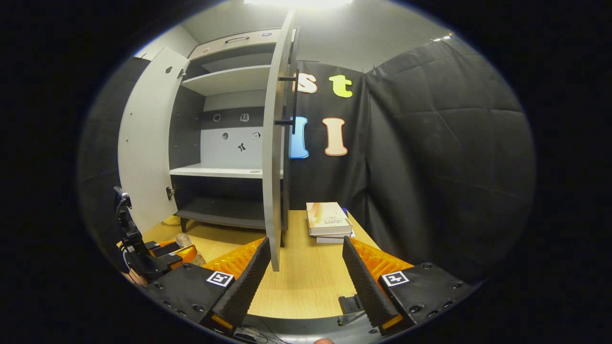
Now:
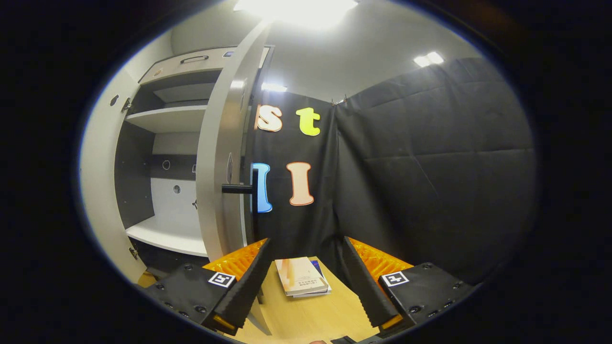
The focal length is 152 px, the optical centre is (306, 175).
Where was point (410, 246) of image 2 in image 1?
[434, 200]
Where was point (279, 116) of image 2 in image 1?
[314, 82]
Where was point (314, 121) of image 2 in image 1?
[347, 86]
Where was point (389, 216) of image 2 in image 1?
[415, 167]
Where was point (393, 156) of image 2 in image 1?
[416, 112]
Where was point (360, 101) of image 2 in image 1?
[386, 69]
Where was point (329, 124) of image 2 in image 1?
[360, 90]
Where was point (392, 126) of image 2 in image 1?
[414, 87]
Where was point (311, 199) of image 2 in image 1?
[344, 151]
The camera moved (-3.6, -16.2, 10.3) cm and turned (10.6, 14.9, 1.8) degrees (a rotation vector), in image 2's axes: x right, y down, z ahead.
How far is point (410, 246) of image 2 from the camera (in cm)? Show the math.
Match in image 1: (434, 200)
Lens distortion: too large to triangulate
Estimated depth ≈ 51.0 cm
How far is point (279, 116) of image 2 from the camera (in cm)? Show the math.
Match in image 1: (314, 82)
Lens distortion: too large to triangulate
Estimated depth ≈ 90.9 cm
